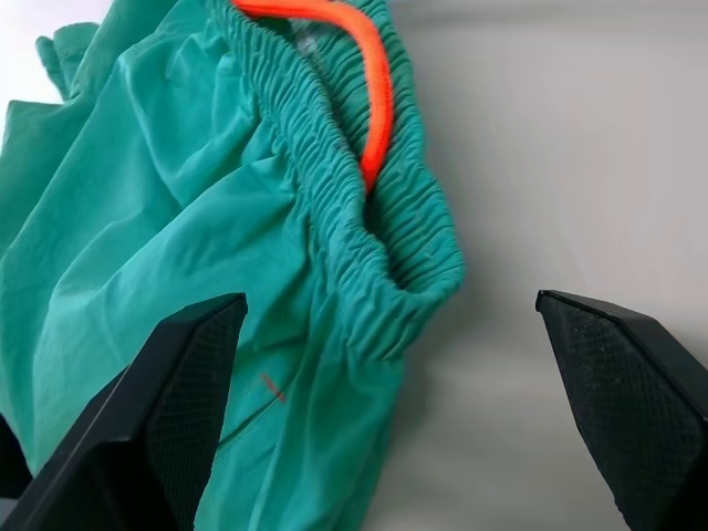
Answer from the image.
Question: Pixel (293,389) from pixel (691,371), distance in millimeters? Roughly is fine.
Answer: 79 millimeters.

Question: What's the camera's distance to pixel (103,342) in millimeters? Roughly is fine.
Answer: 129 millimeters.

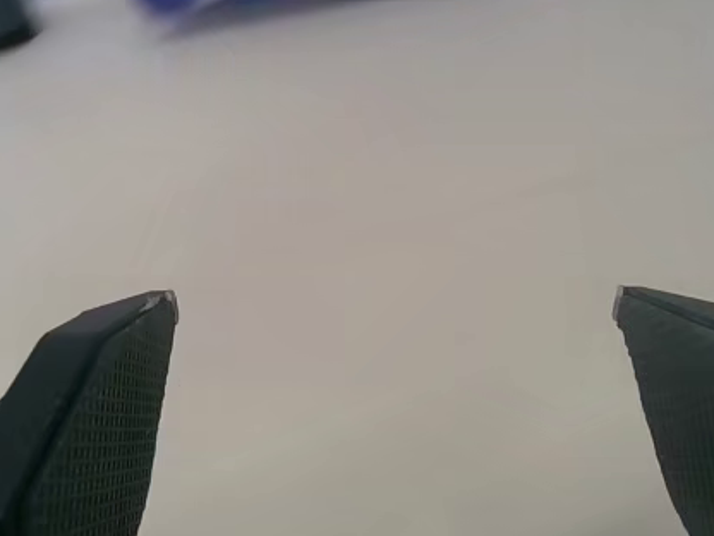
Question: Pixel (653,425) from pixel (122,511), distance in millimeters? Roughly is fine.
Answer: 71 millimeters.

Question: What's the camera's distance to pixel (95,341) in millimeters? Roughly is fine.
Answer: 76 millimeters.

